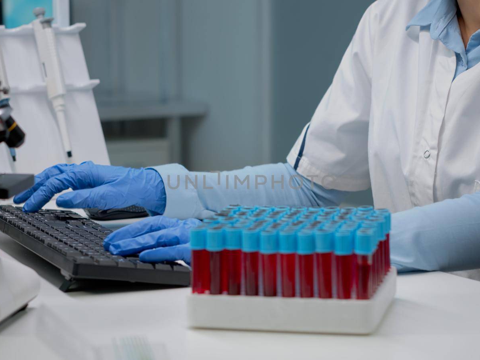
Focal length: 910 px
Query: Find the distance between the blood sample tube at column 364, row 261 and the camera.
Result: The camera is 84.5 cm from the blood sample tube at column 364, row 261.
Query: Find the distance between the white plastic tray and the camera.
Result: The camera is 85.5 cm from the white plastic tray.
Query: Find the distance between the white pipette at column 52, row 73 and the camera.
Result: The camera is 154.3 cm from the white pipette at column 52, row 73.
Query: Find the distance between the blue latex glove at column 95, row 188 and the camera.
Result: The camera is 120.9 cm from the blue latex glove at column 95, row 188.
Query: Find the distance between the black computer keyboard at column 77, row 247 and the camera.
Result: The camera is 99.4 cm from the black computer keyboard at column 77, row 247.
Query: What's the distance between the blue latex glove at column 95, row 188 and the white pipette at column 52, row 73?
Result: Best guess: 40.8 cm.
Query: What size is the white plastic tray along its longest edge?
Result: 18.9 cm, roughly.
